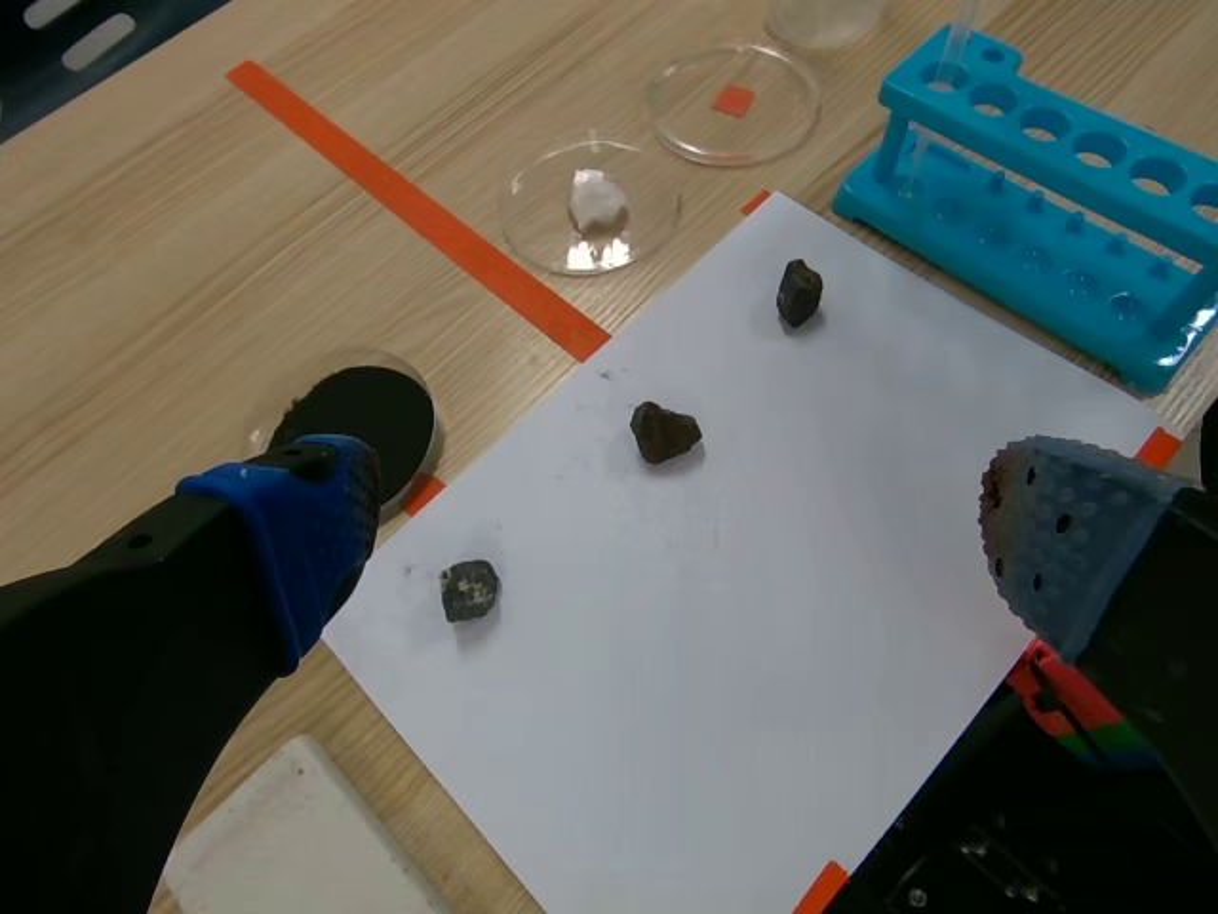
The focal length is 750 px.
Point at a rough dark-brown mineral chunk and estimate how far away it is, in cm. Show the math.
Location: (667, 433)
Opposite edges: (653, 402), (677, 456)
Span in the image = √((677 − 653)² + (456 − 402)²) = 59 px
Actual span ≈ 2.4 cm
Depth = focal length × actual span ÷ span in the image = 750 × 2.4 ÷ 59 = 30.5 cm
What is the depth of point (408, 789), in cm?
26.5
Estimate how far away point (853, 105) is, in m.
0.395
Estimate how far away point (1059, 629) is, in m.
0.092
